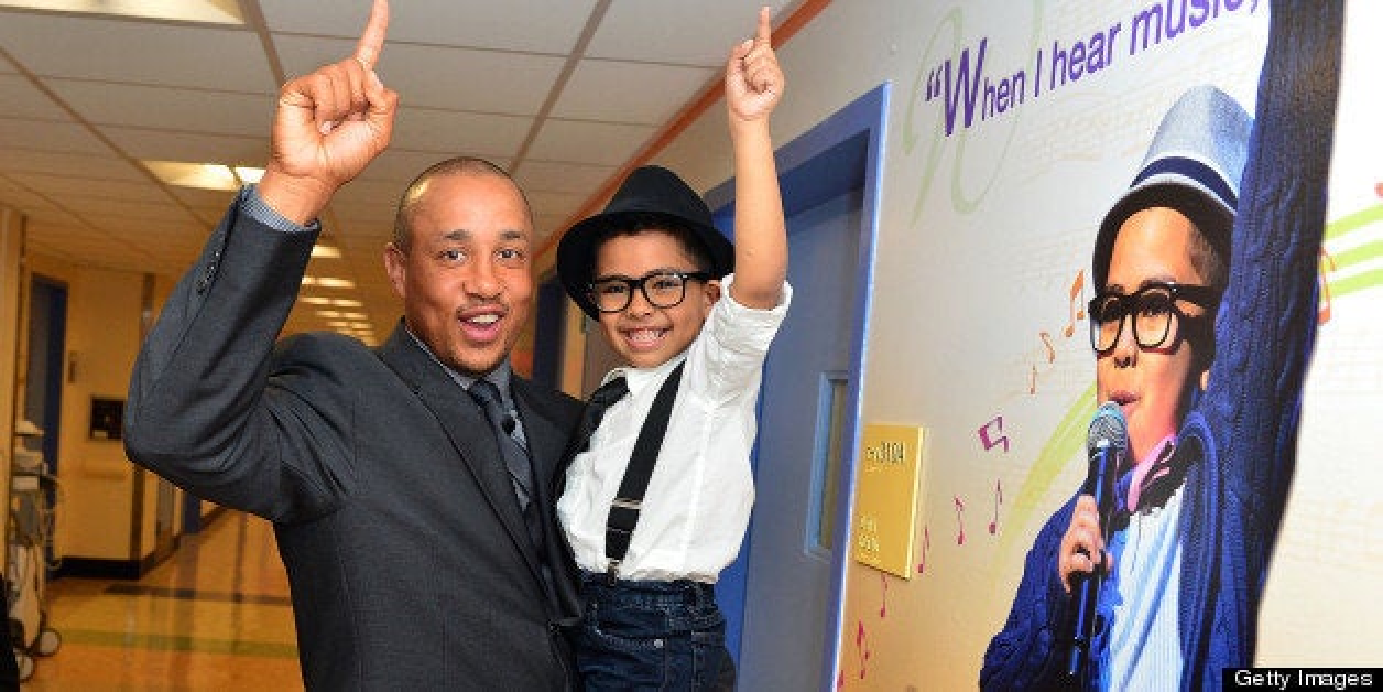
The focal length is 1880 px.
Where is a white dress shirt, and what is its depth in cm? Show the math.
Position in the image: (685, 457)
Edges: (619, 576), (785, 285)
Size in pixels = √((785 - 619)² + (576 - 285)²) = 335 px
Real size ≈ 41.2 cm
Distance = focal length · real size / size in pixels = 1880 · 41.2 / 335 = 231.2 cm
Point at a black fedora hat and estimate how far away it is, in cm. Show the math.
Position in the image: (639, 208)
Edges: (558, 258), (705, 203)
Size in pixels = √((705 - 558)² + (258 - 203)²) = 157 px
Real size ≈ 21.3 cm
Distance = focal length · real size / size in pixels = 1880 · 21.3 / 157 = 255.1 cm
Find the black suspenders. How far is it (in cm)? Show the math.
Position in the image: (639, 474)
Edges: (606, 576), (681, 362)
Size in pixels = √((681 - 606)² + (576 - 362)²) = 227 px
Real size ≈ 27.6 cm
Distance = focal length · real size / size in pixels = 1880 · 27.6 / 227 = 228.6 cm
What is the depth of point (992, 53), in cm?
250.6
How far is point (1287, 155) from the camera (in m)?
1.85
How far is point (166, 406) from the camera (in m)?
1.72
